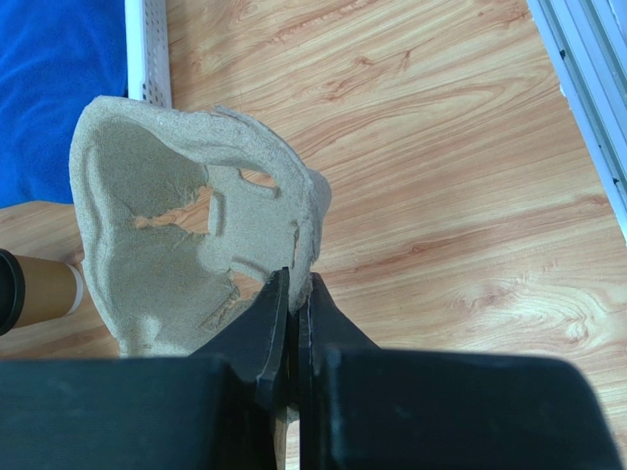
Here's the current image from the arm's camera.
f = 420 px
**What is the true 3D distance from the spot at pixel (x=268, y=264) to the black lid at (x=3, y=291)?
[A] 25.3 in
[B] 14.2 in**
B

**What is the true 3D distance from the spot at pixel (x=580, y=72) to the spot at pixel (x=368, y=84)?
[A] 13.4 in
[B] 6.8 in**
B

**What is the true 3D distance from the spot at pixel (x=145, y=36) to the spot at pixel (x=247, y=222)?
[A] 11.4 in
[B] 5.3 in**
A

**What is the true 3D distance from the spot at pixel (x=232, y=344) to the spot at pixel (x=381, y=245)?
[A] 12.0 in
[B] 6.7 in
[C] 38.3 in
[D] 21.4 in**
A

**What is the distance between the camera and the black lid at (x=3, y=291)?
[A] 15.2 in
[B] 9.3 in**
A

